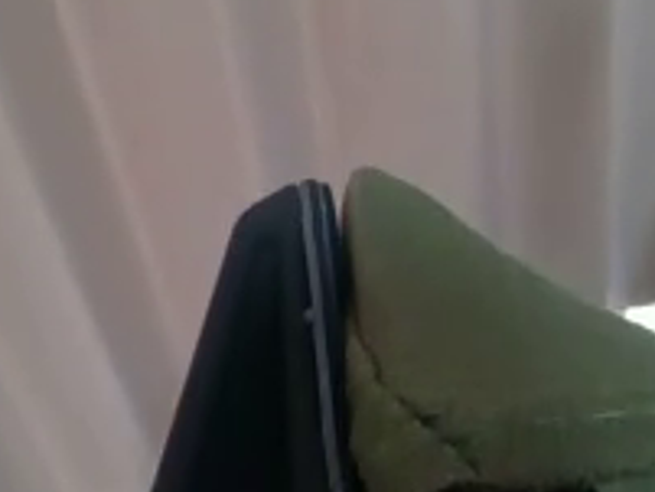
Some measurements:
> Work out which of the spot at <141, 89> and the spot at <558, 109> is closer to the camera.
spot at <141, 89>
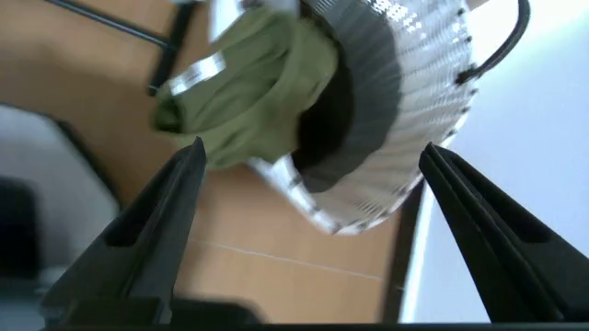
> Work out which of the spot at <259, 300> and the spot at <355, 227> is closer to the camera.
spot at <355, 227>
